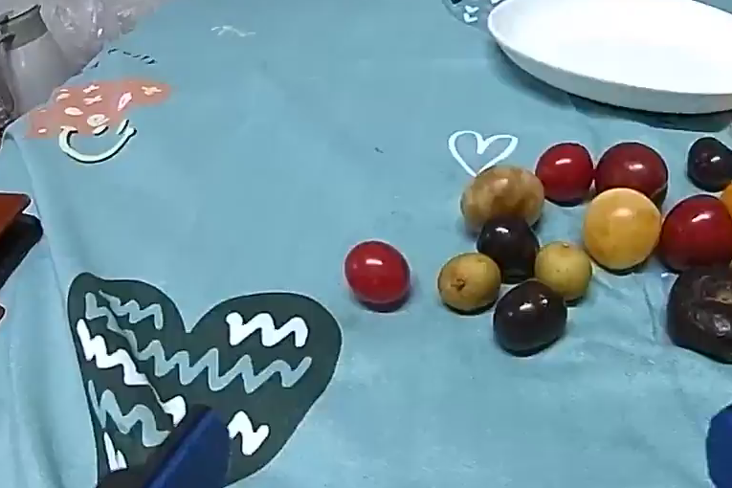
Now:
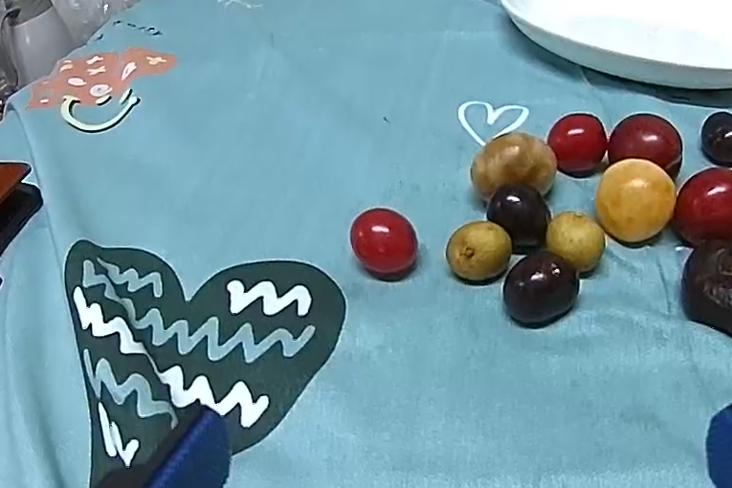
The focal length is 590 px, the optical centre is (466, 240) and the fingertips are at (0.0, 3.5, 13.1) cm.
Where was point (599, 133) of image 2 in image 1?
[586, 162]
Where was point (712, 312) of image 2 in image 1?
[696, 337]
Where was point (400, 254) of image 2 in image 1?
[393, 285]
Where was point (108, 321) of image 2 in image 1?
[111, 353]
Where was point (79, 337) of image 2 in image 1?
[84, 368]
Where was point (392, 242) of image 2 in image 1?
[386, 274]
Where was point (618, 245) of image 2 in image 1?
[605, 273]
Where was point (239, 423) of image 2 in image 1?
[241, 451]
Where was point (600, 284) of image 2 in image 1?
[588, 312]
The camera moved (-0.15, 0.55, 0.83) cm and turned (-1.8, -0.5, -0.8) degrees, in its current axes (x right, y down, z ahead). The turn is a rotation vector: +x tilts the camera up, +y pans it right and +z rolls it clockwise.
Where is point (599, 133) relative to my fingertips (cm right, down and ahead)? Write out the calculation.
Same point in image 1: (586, 162)
Lens distortion: too large to triangulate
Depth ≈ 30.4 cm
Right of the camera ≈ 7.1 cm
Down from the camera ≈ -5.7 cm
Offset = (right, down, depth) − fingertips = (7.1, -5.7, 30.4) − (0.0, 3.5, 13.1) = (7.1, -9.2, 17.3) cm
Between the fingers? no
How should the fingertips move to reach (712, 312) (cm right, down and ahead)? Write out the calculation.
Same point in image 1: (696, 337)
Lens distortion: too large to triangulate
Depth ≈ 22.4 cm
Right of the camera ≈ 10.0 cm
Down from the camera ≈ 2.9 cm
Offset = (right, down, depth) − fingertips = (10.0, 2.9, 22.4) − (0.0, 3.5, 13.1) = (10.0, -0.6, 9.3) cm
Between the fingers? no
